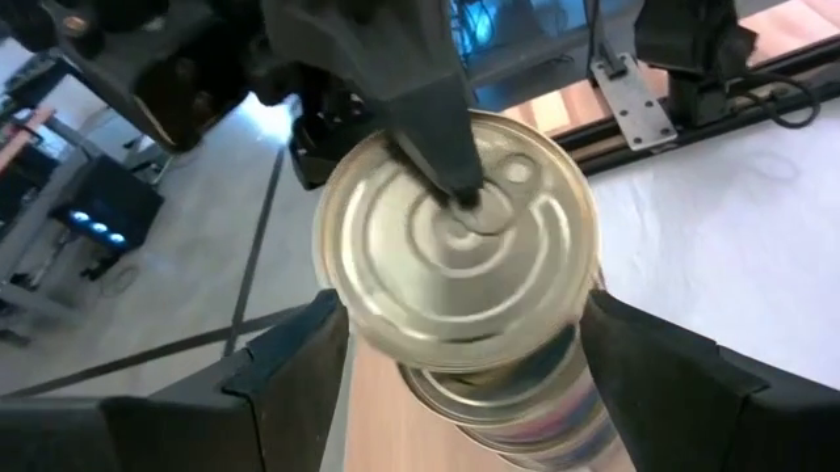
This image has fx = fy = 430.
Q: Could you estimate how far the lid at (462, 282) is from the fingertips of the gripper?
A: Around 13 millimeters.
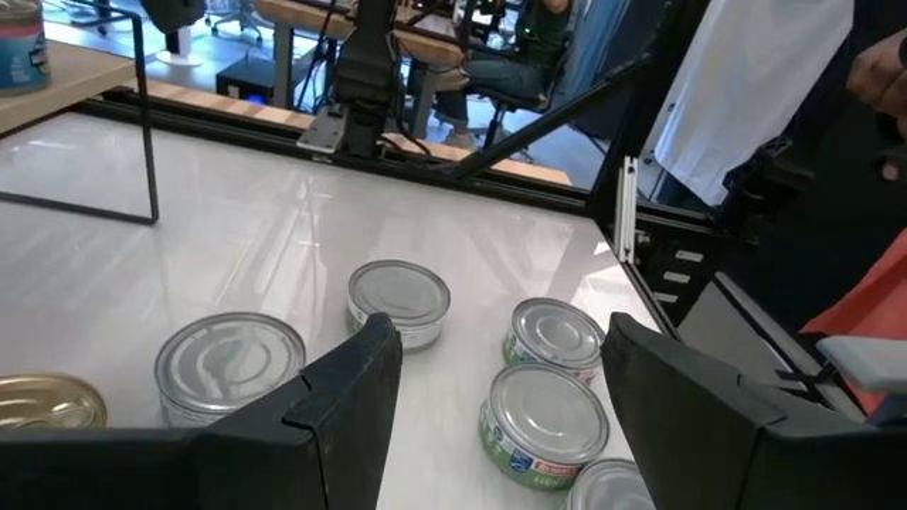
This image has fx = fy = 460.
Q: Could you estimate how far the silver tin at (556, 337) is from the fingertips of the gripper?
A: Around 286 millimeters.
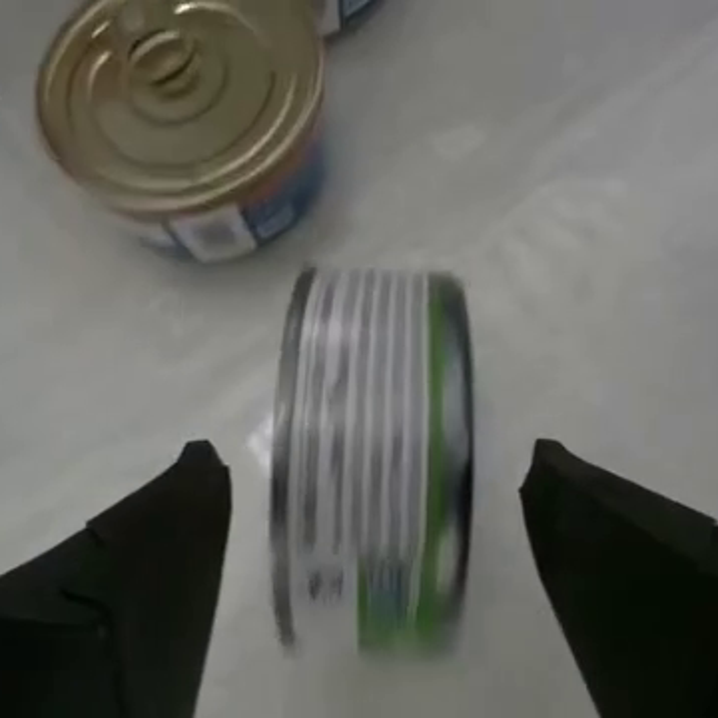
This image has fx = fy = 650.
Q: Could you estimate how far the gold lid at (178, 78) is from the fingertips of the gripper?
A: Around 138 millimeters.
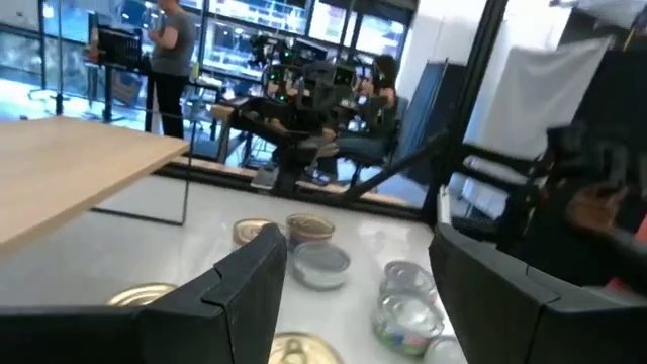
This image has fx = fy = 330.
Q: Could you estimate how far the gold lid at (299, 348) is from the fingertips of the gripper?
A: Around 239 millimeters.
